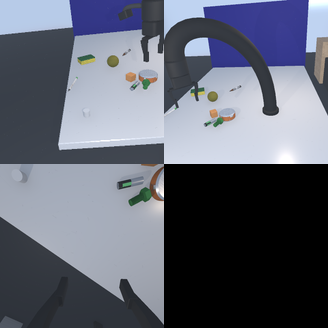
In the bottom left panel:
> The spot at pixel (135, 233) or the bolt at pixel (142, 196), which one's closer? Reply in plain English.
Out of the bolt at pixel (142, 196) and the spot at pixel (135, 233), closest to the camera is the bolt at pixel (142, 196).
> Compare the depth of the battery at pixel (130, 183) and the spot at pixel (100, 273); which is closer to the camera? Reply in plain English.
Of the battery at pixel (130, 183) and the spot at pixel (100, 273), nearest the camera position is the battery at pixel (130, 183).
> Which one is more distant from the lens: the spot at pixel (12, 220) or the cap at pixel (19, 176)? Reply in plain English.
Measured from the camera, the farther of the spot at pixel (12, 220) and the cap at pixel (19, 176) is the spot at pixel (12, 220).
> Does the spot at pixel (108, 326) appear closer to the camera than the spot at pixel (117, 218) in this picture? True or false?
False
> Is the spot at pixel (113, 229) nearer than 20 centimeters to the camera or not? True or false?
False
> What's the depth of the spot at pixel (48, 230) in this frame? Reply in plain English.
The range from the camera to the spot at pixel (48, 230) is 33.9 centimeters.
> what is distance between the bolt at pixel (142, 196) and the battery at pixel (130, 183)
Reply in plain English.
The distance of the bolt at pixel (142, 196) from the battery at pixel (130, 183) is about 4.8 centimeters.
